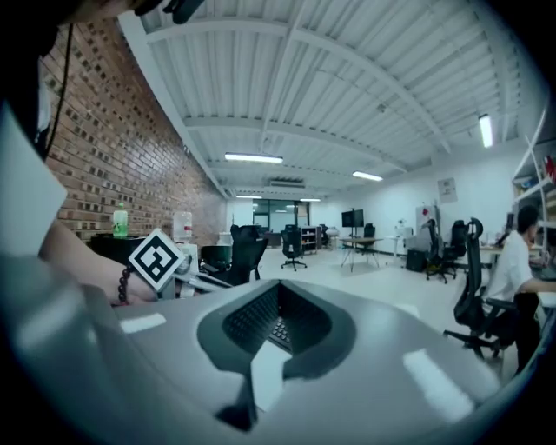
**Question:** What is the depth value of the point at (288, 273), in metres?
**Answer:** 2.782 m

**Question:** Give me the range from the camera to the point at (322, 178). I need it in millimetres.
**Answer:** 4593 mm

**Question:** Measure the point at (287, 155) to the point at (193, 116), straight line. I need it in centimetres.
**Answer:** 222.7 cm

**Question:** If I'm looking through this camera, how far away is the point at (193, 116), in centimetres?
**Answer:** 159.5 cm

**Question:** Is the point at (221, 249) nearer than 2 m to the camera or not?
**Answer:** no

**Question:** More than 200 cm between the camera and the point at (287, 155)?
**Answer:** yes

